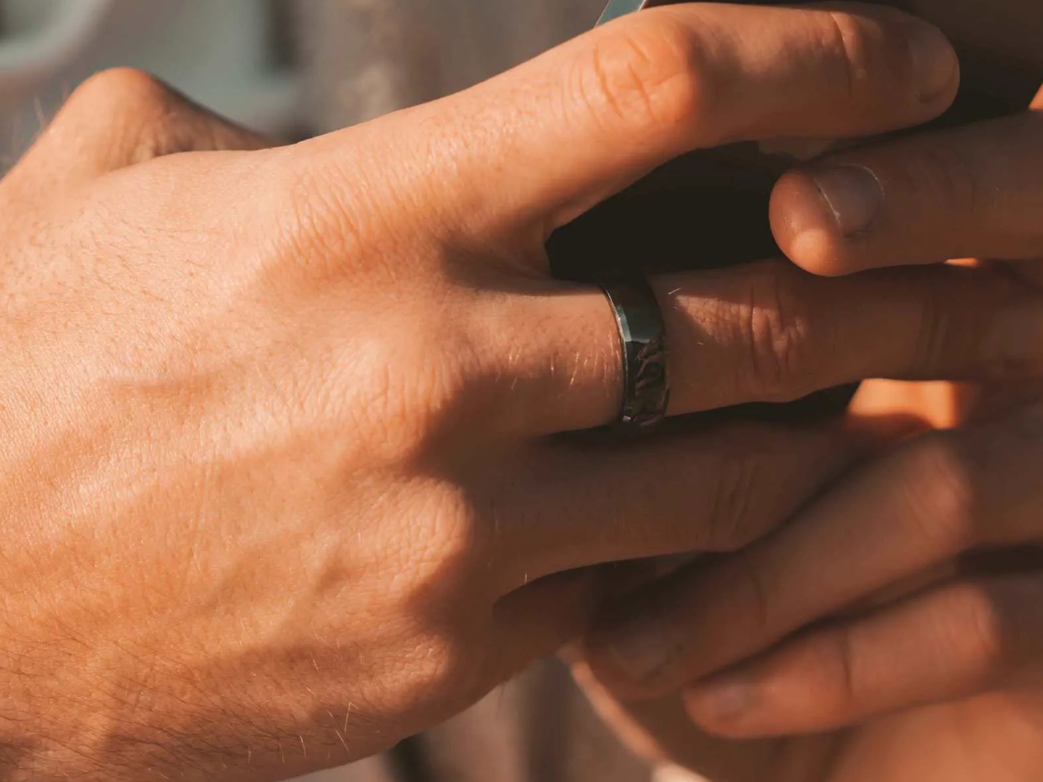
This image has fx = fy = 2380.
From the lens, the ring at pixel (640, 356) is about 37 cm away.
